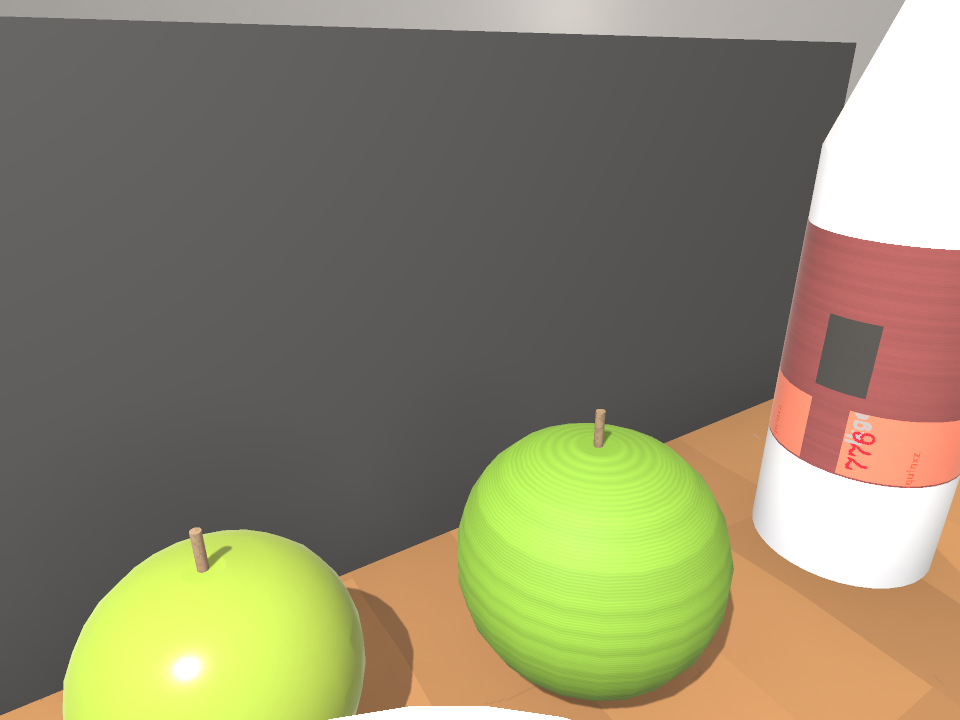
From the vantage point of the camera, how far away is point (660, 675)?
160mm

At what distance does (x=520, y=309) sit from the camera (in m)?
0.234

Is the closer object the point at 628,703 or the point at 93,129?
the point at 93,129

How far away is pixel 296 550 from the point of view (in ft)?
0.521

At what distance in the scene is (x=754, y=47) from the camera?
25.5cm

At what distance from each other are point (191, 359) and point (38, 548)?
0.061m

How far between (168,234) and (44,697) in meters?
0.134

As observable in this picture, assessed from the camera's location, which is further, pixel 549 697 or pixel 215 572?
pixel 549 697

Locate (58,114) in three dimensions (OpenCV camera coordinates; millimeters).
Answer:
(-91, -53, 143)

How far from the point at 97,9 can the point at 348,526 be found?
9.838 feet

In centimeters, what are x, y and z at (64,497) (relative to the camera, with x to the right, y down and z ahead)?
(-10.7, 3.5, 17.0)

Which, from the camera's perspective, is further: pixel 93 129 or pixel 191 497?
pixel 191 497

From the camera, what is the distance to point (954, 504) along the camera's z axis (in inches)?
10.41

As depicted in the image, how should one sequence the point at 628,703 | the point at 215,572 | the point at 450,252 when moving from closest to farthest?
the point at 215,572 → the point at 628,703 → the point at 450,252

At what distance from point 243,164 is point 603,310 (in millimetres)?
143

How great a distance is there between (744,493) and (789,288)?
11.2 cm

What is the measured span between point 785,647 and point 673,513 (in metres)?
0.079

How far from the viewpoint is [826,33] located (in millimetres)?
2260

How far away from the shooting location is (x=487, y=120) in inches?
7.94

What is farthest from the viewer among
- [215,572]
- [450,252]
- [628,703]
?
[450,252]

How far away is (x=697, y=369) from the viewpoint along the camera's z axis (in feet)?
0.999

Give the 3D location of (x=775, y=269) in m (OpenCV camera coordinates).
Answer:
(0.139, -0.043, 0.312)

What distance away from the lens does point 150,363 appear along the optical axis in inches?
6.73
